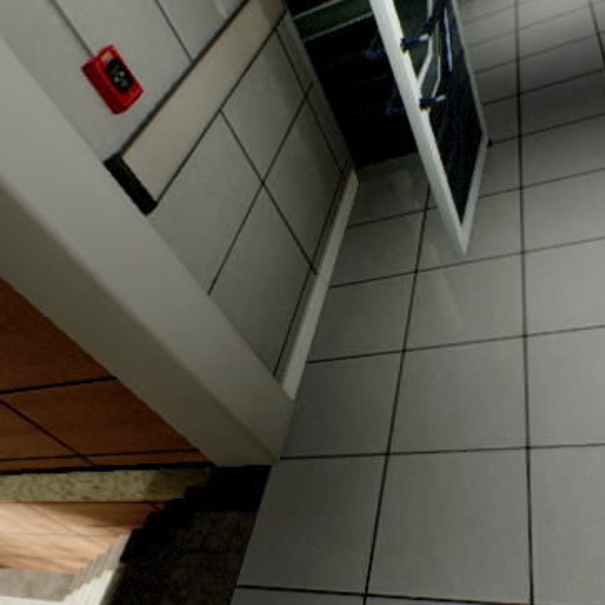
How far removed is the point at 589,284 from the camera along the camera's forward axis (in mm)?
2034

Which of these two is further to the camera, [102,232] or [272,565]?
[272,565]

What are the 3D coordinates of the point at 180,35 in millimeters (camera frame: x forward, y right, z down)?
(2111, -424, -952)

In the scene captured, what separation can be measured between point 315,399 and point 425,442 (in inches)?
22.4

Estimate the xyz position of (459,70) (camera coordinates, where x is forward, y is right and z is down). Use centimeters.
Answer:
(263, 77, -110)

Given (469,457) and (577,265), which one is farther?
(577,265)

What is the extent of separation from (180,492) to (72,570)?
8.95 feet

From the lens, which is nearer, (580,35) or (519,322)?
(519,322)

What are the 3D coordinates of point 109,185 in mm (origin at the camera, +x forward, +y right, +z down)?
(1629, -536, -319)

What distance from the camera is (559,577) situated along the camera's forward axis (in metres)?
1.35

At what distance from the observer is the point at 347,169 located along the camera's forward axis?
3360mm

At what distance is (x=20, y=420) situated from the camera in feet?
7.93

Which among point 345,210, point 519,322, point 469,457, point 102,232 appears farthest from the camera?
point 345,210

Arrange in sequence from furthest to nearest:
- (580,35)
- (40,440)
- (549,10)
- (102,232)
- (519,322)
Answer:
1. (549,10)
2. (580,35)
3. (40,440)
4. (519,322)
5. (102,232)

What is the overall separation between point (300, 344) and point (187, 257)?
29.6 inches

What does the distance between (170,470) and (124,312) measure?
1.07 m

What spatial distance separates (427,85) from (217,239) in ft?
3.38

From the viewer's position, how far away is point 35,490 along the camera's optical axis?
3.01m

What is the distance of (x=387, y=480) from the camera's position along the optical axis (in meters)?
1.82

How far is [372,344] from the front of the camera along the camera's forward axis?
92.7 inches

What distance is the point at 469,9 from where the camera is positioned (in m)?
4.73

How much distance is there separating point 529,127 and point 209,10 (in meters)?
1.81

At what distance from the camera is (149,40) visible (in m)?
1.95
